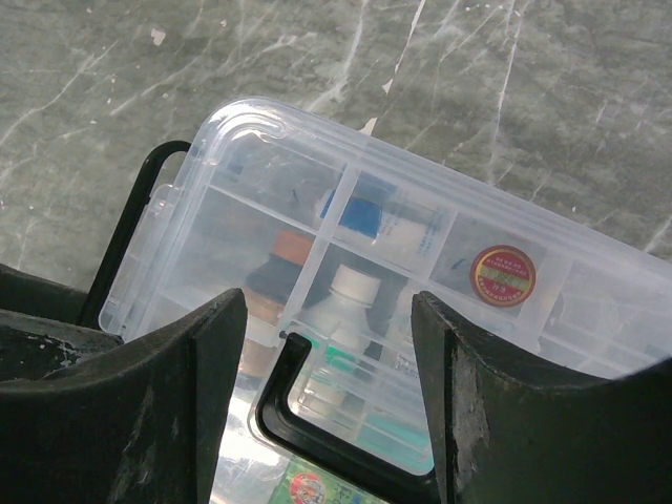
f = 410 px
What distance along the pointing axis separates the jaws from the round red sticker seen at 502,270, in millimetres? 10 millimetres
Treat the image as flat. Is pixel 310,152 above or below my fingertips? above
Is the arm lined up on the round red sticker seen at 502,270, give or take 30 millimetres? no
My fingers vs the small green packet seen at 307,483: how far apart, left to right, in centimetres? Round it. left by 1 centimetre
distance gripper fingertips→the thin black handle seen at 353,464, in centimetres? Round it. 6 centimetres
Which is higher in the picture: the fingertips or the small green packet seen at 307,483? the fingertips
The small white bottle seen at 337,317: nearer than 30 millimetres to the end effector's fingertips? yes
